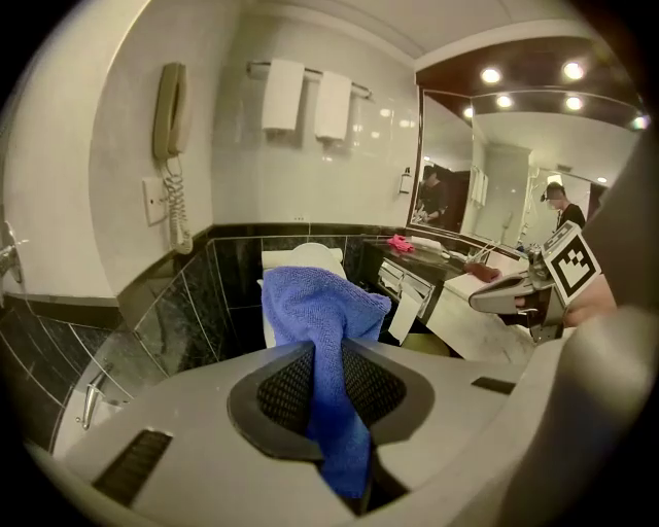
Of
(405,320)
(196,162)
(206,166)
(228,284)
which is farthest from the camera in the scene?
(228,284)

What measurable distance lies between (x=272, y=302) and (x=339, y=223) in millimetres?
773

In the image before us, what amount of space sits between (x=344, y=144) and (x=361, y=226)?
1.508 ft

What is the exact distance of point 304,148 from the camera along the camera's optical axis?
0.619 meters

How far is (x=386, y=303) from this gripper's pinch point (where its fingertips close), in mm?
44

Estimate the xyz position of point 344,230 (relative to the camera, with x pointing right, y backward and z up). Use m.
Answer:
(0.102, -0.859, 0.180)

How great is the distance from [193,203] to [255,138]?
1.266ft

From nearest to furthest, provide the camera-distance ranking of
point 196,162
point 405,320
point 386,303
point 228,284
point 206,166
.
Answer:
1. point 386,303
2. point 196,162
3. point 206,166
4. point 405,320
5. point 228,284

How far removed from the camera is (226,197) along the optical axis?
58.4cm

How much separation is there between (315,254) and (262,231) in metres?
0.304

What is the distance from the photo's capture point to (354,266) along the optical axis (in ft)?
3.245

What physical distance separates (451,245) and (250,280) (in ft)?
4.247

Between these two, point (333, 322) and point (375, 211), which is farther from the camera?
point (375, 211)

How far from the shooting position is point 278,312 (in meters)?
0.105

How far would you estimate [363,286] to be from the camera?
43.12 inches

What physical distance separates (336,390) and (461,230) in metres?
1.250

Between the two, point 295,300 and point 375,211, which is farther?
point 375,211

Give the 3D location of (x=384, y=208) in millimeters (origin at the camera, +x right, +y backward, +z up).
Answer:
(362, -905, 334)

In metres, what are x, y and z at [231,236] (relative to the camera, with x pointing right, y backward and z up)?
(-0.442, -0.655, 0.121)

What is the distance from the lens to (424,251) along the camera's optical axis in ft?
2.720

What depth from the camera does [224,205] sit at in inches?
23.44

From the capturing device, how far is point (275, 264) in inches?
28.10

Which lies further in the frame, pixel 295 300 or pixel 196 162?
pixel 196 162

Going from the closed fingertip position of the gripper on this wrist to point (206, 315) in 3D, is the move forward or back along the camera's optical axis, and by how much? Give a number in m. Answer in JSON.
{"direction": "forward", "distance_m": 0.364}

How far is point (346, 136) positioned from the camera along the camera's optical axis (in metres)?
0.656

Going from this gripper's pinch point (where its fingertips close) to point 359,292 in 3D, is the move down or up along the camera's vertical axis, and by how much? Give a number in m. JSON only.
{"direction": "up", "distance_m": 0.032}

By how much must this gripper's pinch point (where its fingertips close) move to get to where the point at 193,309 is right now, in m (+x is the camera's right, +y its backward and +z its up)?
(-0.414, -0.269, -0.091)
